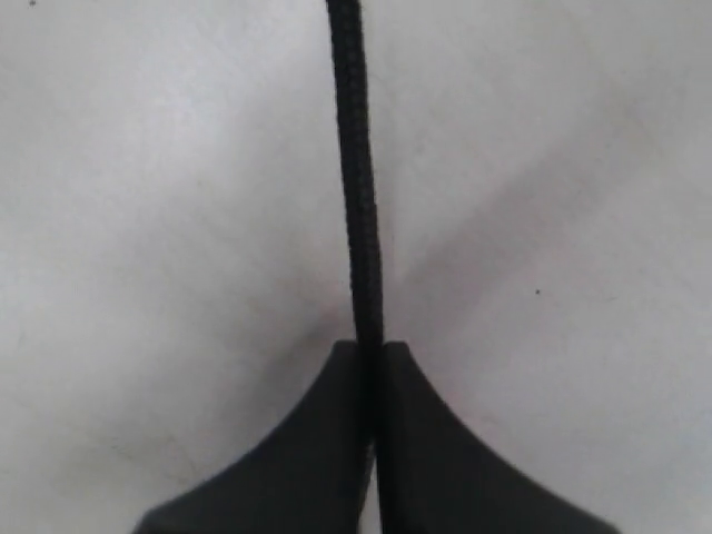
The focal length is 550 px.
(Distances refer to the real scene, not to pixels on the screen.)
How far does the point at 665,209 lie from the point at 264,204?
90mm

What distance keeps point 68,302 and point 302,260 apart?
0.054 metres

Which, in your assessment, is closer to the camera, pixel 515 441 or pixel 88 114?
pixel 88 114

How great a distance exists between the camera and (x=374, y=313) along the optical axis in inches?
4.99

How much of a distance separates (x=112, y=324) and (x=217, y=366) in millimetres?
26

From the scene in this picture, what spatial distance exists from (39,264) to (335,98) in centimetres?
7.5

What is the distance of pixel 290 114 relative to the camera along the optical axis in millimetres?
116

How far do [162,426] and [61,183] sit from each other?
0.062 m

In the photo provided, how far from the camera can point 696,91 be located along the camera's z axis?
0.117 metres

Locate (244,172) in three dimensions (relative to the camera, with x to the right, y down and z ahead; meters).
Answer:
(-0.024, -0.015, 0.119)

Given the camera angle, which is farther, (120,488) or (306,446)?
(120,488)

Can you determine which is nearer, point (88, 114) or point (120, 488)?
point (88, 114)

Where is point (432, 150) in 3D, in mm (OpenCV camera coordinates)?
(17, -20, 119)

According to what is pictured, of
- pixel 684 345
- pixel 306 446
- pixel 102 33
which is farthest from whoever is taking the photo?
pixel 684 345

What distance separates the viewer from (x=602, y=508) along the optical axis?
5.72 inches

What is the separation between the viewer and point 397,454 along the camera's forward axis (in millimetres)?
75

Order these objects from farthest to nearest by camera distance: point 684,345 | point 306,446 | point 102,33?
point 684,345, point 102,33, point 306,446

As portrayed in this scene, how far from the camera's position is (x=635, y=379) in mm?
136

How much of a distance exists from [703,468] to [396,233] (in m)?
0.103

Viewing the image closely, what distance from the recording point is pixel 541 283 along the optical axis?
128mm

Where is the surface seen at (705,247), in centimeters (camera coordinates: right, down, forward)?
(8.1, 0.1, 12.7)

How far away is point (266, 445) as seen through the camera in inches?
2.96

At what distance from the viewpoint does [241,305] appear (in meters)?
0.127
